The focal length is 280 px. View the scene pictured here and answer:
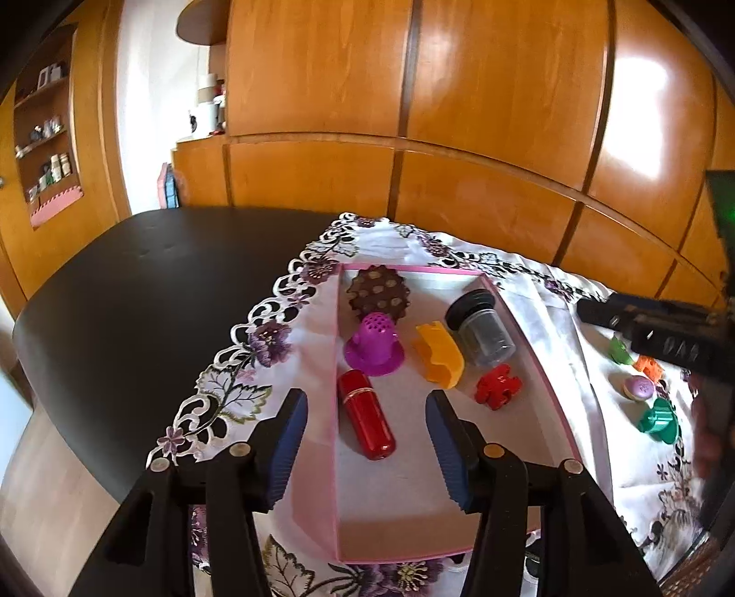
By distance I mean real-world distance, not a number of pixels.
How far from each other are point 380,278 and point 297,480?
0.192 m

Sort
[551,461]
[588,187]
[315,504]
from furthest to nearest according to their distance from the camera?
[588,187], [551,461], [315,504]

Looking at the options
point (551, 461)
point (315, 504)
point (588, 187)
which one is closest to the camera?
point (315, 504)

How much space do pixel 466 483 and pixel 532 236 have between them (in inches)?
22.99

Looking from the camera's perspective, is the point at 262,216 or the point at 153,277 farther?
the point at 262,216

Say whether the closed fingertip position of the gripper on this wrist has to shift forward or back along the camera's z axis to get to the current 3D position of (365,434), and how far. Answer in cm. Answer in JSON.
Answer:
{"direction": "forward", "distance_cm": 5.4}

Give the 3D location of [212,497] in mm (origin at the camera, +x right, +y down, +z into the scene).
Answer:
(-38, 44, 53)

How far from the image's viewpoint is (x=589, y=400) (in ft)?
0.787

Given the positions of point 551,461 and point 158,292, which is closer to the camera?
point 551,461

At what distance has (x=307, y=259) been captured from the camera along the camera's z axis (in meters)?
0.391

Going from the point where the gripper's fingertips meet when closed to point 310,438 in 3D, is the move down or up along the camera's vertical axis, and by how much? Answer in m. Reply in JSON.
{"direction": "down", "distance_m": 0.055}

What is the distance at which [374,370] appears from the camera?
24.9 cm

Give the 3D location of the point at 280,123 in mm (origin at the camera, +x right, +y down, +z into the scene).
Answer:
(-171, -399, 450)

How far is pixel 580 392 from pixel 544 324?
0.370 feet

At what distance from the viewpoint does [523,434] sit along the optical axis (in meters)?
0.206

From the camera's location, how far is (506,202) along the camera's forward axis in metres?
0.471

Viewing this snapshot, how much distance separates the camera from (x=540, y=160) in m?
0.393

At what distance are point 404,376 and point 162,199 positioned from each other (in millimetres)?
853

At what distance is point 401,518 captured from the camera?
0.156 m

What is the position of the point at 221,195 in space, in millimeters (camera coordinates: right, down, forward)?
(-358, -311, 585)

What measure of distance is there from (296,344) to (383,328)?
0.302 ft

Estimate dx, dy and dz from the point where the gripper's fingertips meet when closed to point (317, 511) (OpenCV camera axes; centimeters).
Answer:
(-3.2, 9.4, 2.7)

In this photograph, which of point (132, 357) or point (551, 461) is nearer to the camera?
point (551, 461)

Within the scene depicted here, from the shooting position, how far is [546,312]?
352 millimetres

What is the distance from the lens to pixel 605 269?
0.483 metres

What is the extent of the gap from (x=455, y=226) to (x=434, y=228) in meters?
0.043

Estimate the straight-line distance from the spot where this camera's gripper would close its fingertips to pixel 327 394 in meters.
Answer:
0.110
